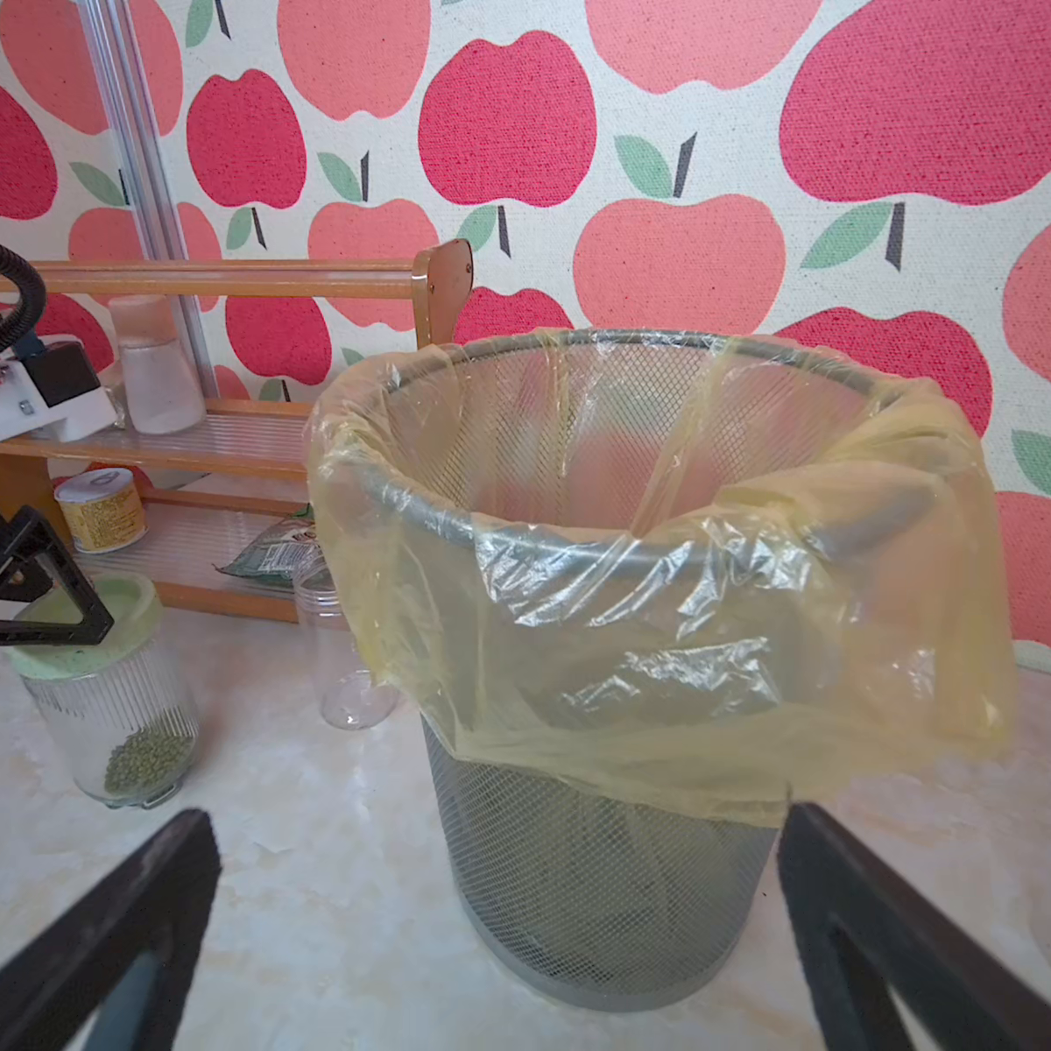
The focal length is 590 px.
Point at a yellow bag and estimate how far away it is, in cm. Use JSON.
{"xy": [664, 541], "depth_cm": 15.1}
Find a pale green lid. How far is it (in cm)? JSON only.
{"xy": [127, 593], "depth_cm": 37.3}
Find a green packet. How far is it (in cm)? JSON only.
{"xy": [278, 553], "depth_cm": 59.9}
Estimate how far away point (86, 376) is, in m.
0.317
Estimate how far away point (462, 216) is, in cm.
61.8
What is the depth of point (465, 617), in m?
0.171
